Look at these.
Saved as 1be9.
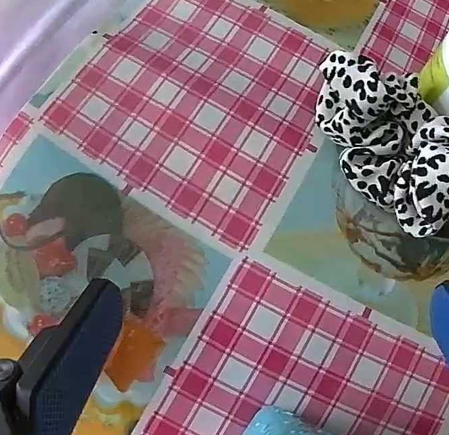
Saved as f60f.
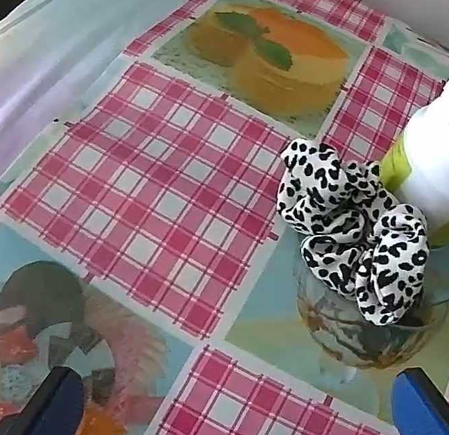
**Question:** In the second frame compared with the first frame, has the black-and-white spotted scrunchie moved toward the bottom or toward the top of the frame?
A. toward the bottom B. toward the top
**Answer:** A.

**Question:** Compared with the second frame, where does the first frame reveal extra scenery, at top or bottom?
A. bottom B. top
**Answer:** A.

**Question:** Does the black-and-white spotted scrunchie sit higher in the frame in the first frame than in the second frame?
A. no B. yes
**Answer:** B.

